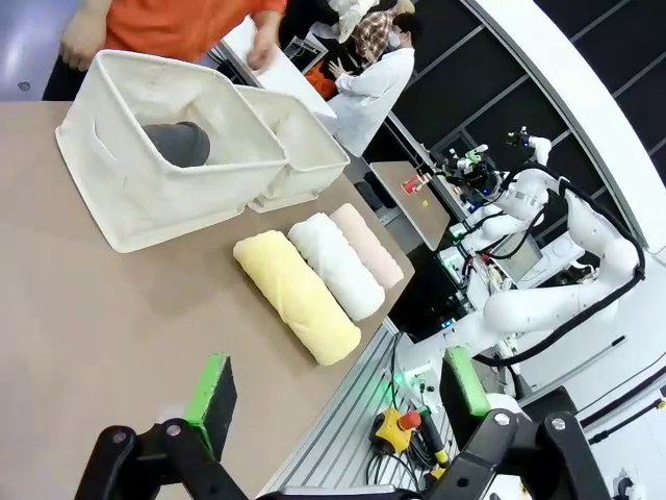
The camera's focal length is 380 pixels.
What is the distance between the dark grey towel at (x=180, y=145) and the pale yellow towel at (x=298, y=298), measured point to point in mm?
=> About 277 mm
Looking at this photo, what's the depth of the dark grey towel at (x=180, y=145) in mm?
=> About 493 mm
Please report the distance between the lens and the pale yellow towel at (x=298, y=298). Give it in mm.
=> About 526 mm
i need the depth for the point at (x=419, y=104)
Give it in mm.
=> About 4182 mm
